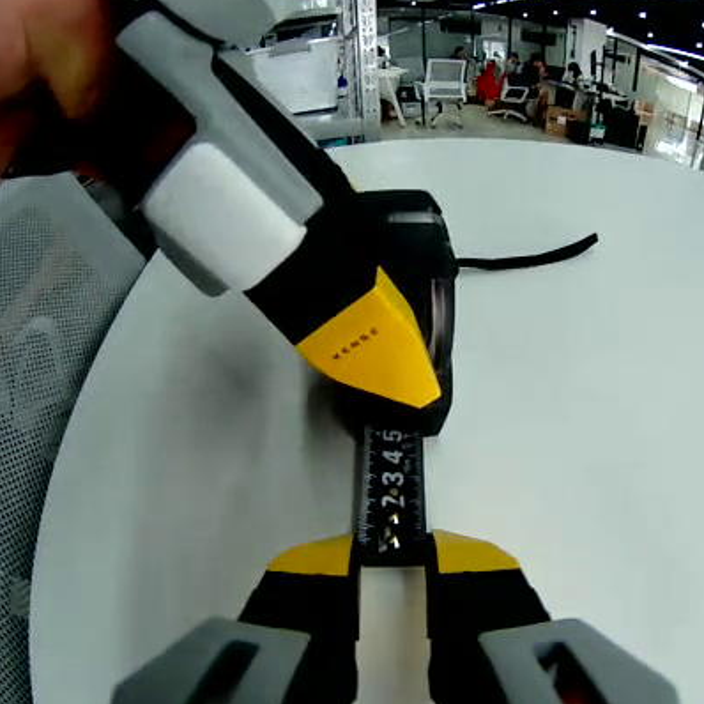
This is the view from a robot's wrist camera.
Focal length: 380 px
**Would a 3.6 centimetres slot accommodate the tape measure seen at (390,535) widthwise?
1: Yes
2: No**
1

